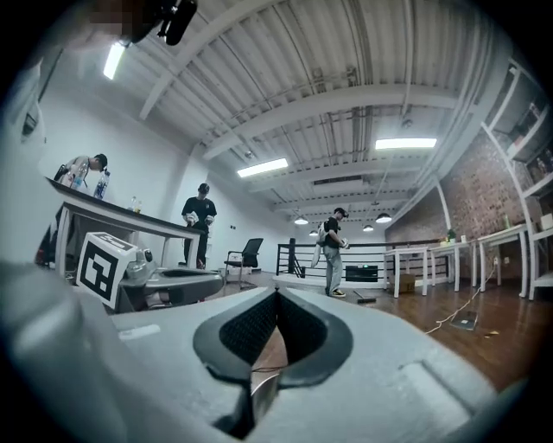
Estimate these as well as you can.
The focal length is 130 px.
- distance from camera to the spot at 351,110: 1.66 m.
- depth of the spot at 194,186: 2.50 m.
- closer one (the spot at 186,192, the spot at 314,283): The spot at 186,192.
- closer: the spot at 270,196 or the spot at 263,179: The spot at 263,179.
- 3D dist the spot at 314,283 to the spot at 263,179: 3.32 m.
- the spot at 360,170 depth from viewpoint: 2.78 m.
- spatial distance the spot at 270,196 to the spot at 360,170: 3.36 m.
